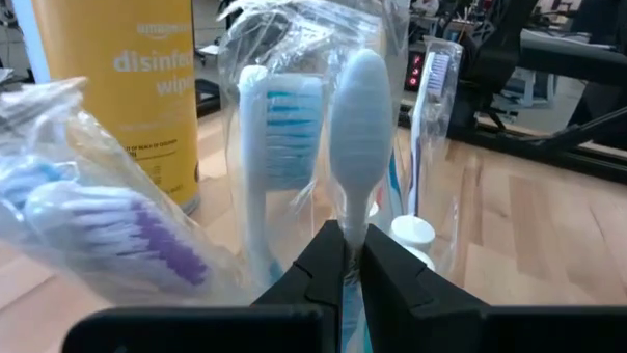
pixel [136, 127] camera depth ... 25 cm
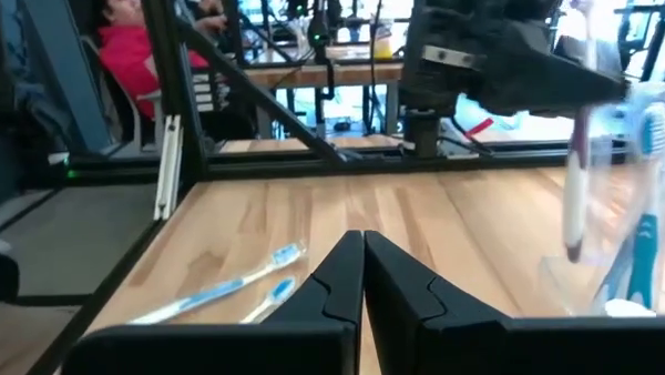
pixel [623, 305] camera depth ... 19 cm
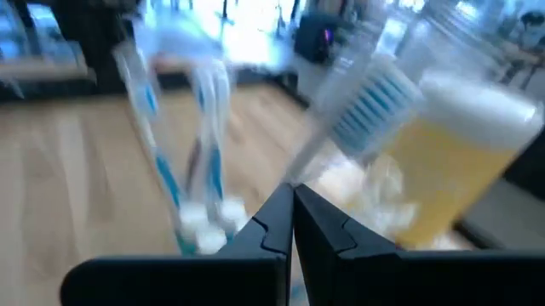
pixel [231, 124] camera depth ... 52 cm
